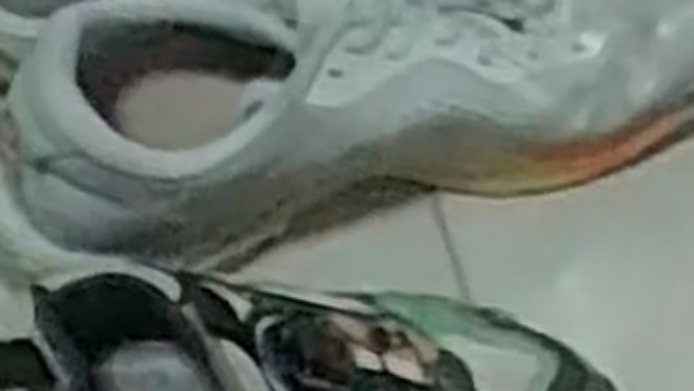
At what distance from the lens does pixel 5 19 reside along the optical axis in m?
0.547

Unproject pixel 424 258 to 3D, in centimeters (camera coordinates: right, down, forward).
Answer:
(2.8, 2.3, 57.3)

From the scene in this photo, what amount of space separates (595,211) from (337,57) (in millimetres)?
139

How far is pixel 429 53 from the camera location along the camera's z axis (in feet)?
1.706

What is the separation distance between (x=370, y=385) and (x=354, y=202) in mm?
107

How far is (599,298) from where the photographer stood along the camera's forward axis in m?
0.576

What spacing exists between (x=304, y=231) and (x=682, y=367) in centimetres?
14.2

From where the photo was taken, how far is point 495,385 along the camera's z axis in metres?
0.508

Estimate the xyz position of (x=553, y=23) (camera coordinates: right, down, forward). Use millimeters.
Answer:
(72, -60, 560)

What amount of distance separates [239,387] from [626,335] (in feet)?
0.596

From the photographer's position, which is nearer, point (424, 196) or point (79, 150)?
point (79, 150)

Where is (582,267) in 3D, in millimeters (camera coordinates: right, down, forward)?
(86, 26, 583)

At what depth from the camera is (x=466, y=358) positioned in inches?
20.12

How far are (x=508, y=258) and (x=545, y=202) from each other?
0.028 m

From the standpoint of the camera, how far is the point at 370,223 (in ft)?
1.891

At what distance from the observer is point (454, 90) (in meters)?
0.526

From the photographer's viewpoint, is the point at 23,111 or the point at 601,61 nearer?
the point at 23,111

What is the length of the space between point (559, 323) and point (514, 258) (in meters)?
0.029

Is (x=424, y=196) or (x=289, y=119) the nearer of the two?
(x=289, y=119)

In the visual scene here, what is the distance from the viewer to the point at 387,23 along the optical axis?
51.2 cm

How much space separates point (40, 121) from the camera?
0.477 meters
